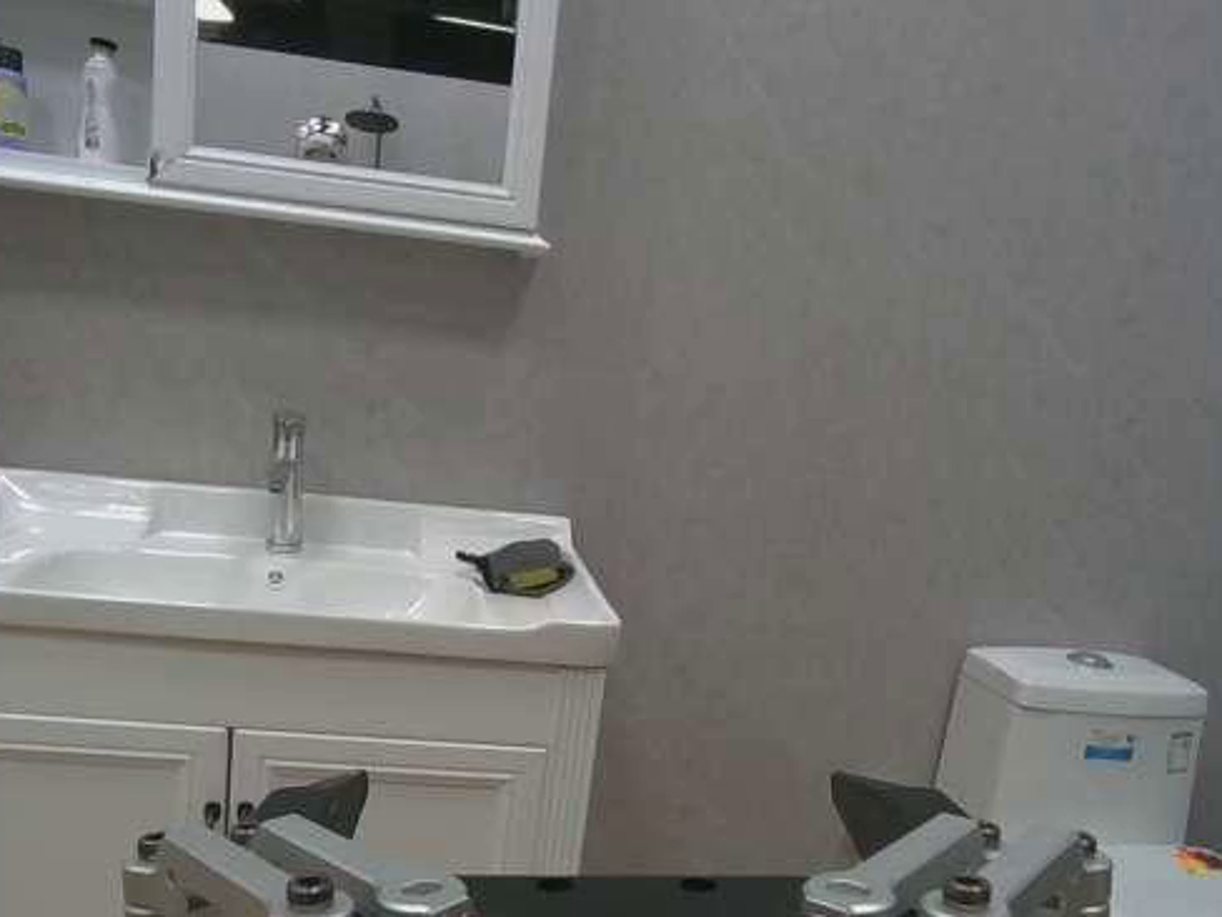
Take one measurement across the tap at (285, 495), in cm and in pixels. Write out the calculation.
Physical size ≈ 18.0 cm
Endpoints: (284, 552), (287, 412)
Apparent size = √((287 - 284)² + (552 - 412)²) = 140 px
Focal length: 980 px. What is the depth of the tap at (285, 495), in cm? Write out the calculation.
Depth = focal length × physical size / apparent size = 980 × 18.0 / 140 = 126.0 cm
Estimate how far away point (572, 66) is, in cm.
120.5
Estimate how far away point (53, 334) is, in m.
1.27
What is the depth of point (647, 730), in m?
1.40
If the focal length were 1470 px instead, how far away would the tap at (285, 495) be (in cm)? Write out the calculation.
Depth = focal length × physical size / apparent size = 1470 × 18.0 / 140 = 189.0 cm
